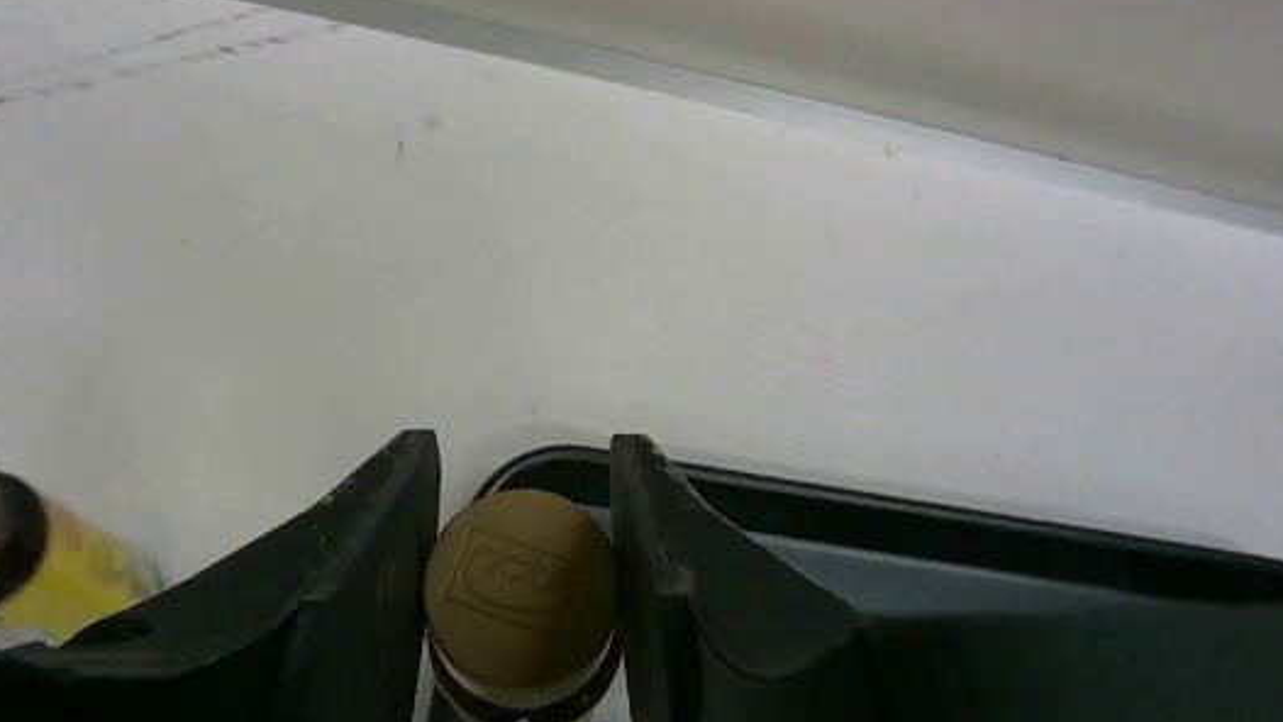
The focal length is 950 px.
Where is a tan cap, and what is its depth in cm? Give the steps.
Position in the image: (515, 596)
Edges: (520, 491), (520, 706)
Apparent size = 706 - 491 = 215 px
Physical size: about 2.8 cm
Distance = focal length * physical size / apparent size = 950 * 2.8 / 215 = 12.4 cm
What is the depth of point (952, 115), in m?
0.47
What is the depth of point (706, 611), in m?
0.08
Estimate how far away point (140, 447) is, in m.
0.35
